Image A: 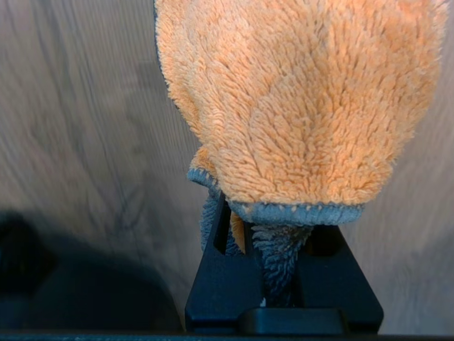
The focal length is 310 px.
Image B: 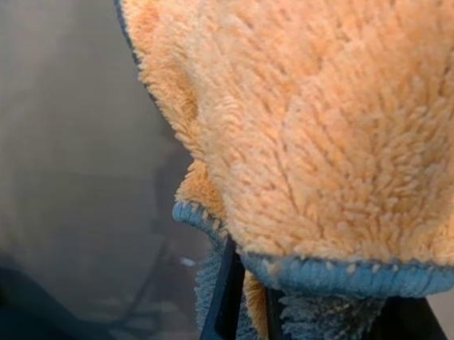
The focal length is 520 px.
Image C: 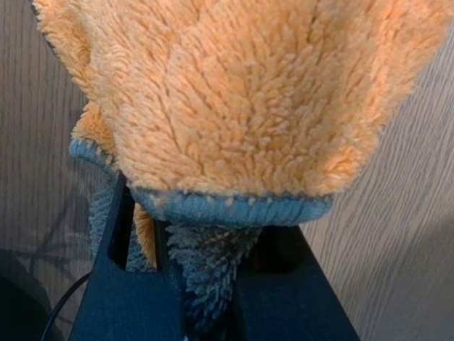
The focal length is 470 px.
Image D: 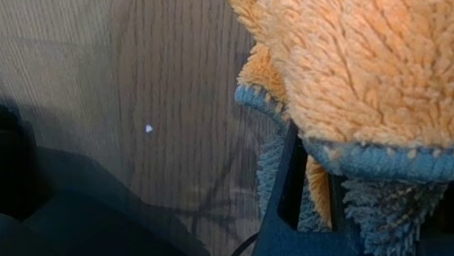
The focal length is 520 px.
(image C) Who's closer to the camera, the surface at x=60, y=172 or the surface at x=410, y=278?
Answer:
the surface at x=60, y=172
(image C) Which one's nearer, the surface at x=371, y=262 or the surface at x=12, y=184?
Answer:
The surface at x=12, y=184, it seems.
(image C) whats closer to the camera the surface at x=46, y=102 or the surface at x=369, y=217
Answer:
The surface at x=46, y=102.
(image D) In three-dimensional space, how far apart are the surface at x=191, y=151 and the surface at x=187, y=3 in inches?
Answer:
Just about 5.8 inches.
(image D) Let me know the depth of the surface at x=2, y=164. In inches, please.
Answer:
Roughly 20.5 inches.
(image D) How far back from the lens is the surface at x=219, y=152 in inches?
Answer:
Estimated at 20.1 inches.
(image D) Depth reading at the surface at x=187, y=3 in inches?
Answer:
Roughly 17.5 inches from the viewpoint.
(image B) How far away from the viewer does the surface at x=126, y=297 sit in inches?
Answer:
20.6 inches from the camera.
